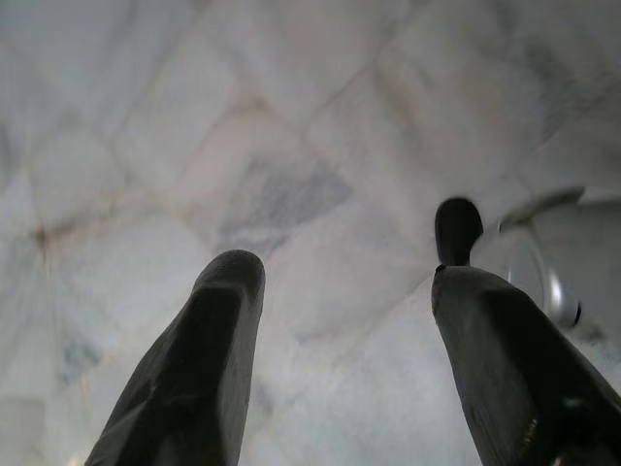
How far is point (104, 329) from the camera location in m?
0.713

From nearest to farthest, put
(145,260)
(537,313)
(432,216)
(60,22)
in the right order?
(537,313)
(432,216)
(145,260)
(60,22)

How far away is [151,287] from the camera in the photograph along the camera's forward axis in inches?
27.48

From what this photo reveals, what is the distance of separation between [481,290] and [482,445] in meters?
0.029

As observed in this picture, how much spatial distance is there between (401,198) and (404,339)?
0.224 metres

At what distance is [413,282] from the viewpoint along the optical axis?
625 mm

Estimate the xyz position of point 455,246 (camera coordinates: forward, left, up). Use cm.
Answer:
(58.7, -21.0, -2.1)

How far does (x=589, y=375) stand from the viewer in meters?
0.062

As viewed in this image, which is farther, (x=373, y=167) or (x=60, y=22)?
(x=60, y=22)

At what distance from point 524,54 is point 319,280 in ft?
1.524

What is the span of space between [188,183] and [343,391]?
436mm

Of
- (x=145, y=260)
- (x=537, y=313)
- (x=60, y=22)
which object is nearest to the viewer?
(x=537, y=313)

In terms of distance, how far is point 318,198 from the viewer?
2.126 feet

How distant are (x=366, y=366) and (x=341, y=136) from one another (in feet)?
1.227

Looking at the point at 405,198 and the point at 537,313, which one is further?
the point at 405,198

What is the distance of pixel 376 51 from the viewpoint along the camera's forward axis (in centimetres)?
62.6

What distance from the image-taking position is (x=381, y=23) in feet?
2.047

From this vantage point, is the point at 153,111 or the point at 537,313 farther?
the point at 153,111

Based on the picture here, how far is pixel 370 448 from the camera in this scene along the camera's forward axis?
0.640 metres

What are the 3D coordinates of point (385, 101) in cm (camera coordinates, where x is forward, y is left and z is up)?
(62.6, -11.4, 20.7)

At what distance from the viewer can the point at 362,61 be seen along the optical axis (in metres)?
0.630

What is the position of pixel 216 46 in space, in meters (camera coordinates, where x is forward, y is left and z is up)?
(0.670, 0.165, 0.316)

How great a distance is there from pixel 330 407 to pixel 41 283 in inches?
22.71
